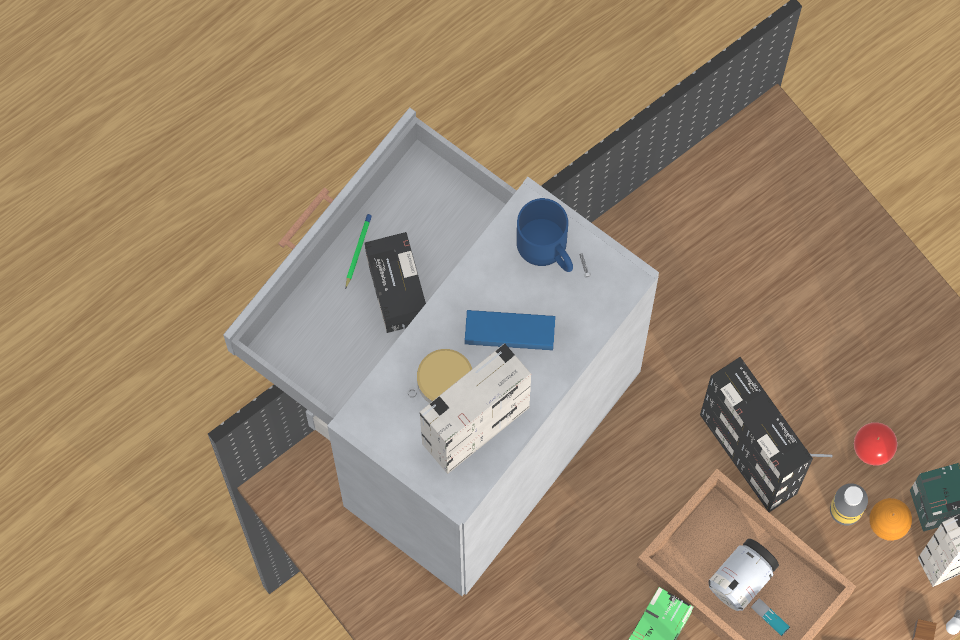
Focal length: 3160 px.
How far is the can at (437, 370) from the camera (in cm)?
485.7
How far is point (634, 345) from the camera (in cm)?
508.4
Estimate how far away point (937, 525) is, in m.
5.27
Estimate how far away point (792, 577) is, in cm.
527.1
